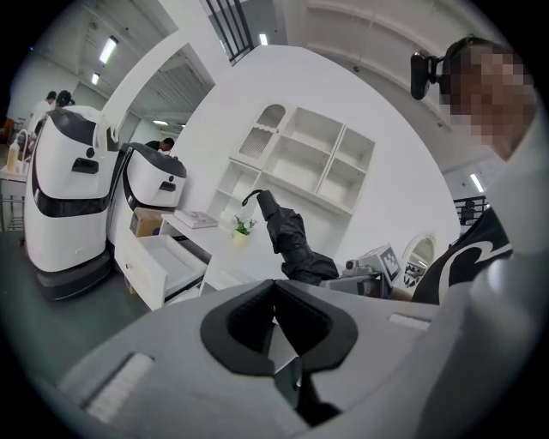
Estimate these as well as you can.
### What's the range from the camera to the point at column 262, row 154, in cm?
~89.0 cm

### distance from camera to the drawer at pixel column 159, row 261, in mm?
~525 mm

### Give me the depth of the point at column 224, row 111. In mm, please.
~1259 mm

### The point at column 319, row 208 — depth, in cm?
~108.1 cm

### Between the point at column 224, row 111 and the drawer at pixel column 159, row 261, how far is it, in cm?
~170.3 cm

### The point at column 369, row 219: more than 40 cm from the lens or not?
Yes

